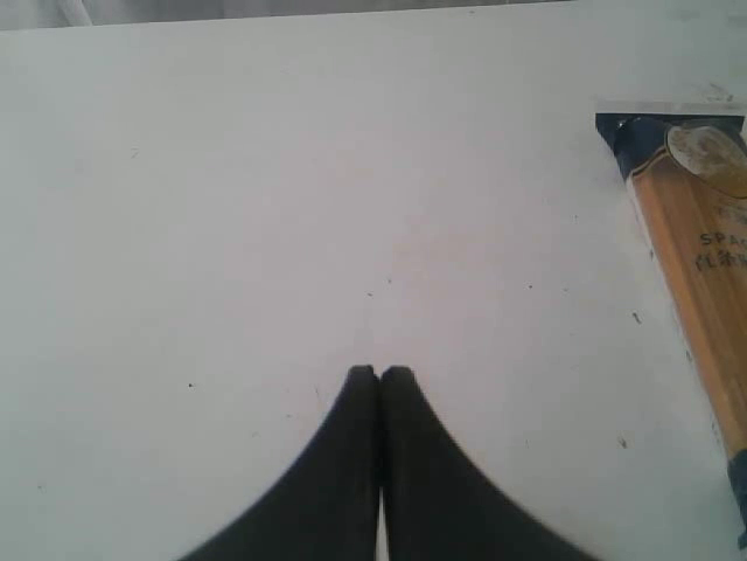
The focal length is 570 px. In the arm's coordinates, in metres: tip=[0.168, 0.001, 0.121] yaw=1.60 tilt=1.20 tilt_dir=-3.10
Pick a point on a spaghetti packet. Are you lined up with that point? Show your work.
Spaghetti packet: pixel (693, 234)
Spot straight below the gripper: below the picture
Error right in the picture ≈ 0.168 m
Error up in the picture ≈ 0.170 m
Picture right, in the arm's axes = (cos(yaw), sin(yaw)) = (cos(1.60), sin(1.60)) = (-0.029, 1.000)
Picture up, in the arm's axes = (-sin(yaw), cos(yaw)) = (-1.000, -0.029)
Move = error right * picture right + error up * picture up = 0.168 * (-0.029, 1.000) + 0.170 * (-1.000, -0.029) = (-0.175, 0.163) m
New position = tip + move = (0.168, 0.001) + (-0.175, 0.163) = (-0.007, 0.164) m
Length of the move = sqrt((-0.175)^2 + 0.163^2) = 0.239 m
Lined up (within 0.02 m)? 0.239 >= 0.02, so no
